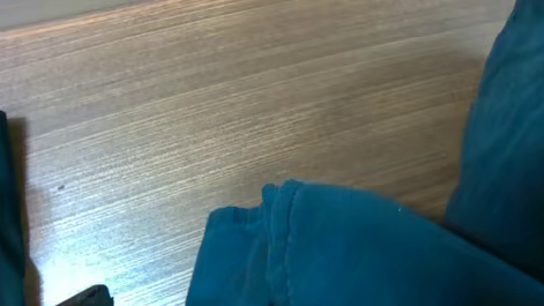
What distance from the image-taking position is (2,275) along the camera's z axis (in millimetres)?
263

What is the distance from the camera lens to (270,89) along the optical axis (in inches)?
12.62

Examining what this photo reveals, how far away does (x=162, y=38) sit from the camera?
0.337 m

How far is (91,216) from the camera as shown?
288 millimetres

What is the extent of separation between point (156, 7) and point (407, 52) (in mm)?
227

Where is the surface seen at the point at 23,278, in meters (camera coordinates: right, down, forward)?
(-0.174, 0.089, 0.269)

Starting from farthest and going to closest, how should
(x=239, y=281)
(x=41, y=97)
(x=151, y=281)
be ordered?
(x=41, y=97)
(x=151, y=281)
(x=239, y=281)

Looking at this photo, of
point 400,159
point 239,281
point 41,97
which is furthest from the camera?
point 41,97

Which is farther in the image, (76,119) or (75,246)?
(76,119)

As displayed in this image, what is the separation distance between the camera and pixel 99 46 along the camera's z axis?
0.335 meters

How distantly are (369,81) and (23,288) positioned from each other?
12.08 inches

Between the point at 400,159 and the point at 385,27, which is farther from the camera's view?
the point at 385,27

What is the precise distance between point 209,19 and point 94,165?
0.159m

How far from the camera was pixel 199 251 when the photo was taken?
0.871 ft

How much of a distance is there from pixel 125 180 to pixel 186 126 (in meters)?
0.063

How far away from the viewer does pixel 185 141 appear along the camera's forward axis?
0.307 m

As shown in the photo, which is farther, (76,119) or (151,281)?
(76,119)

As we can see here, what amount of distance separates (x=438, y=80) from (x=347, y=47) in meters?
0.085

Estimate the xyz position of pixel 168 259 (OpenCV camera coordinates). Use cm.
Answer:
(-7.6, 7.8, 27.7)

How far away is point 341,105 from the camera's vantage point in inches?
12.40

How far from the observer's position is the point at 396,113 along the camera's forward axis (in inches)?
12.29

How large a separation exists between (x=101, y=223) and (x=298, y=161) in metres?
0.157

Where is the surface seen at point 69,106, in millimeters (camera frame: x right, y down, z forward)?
(-163, -37, 317)
